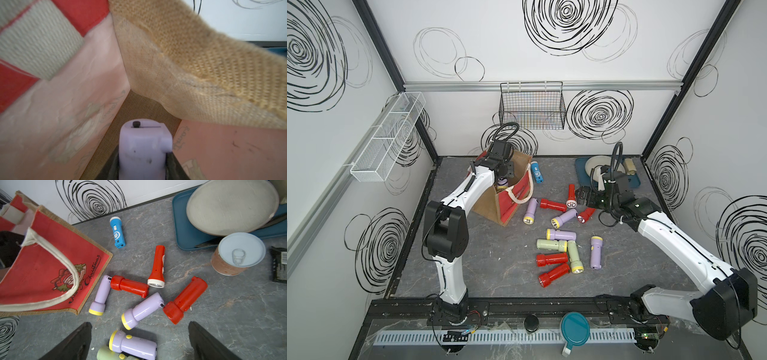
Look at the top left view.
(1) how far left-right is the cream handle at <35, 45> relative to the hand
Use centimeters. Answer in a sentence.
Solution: The TCP must translate sideways to align with the cream handle at <35, 45>, by 6.2 centimeters to the left.
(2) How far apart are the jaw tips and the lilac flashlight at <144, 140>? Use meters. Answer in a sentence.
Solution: The lilac flashlight at <144, 140> lies roughly 0.031 meters from the fingertips.
